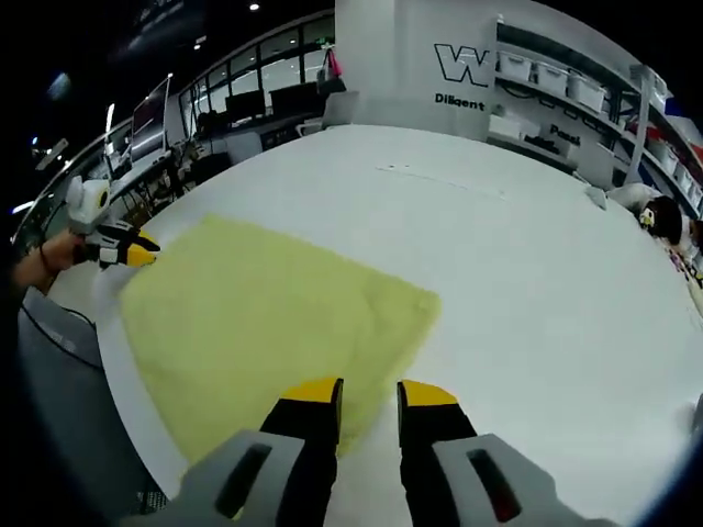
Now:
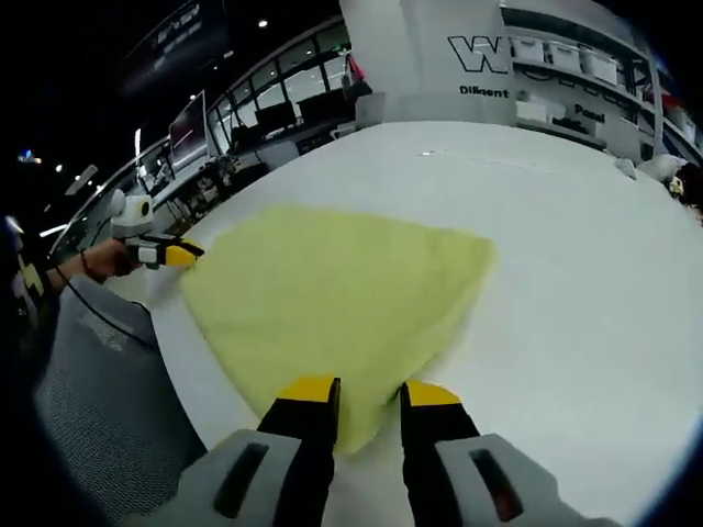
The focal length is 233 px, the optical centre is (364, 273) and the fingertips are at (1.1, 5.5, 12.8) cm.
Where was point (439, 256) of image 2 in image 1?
[380, 307]
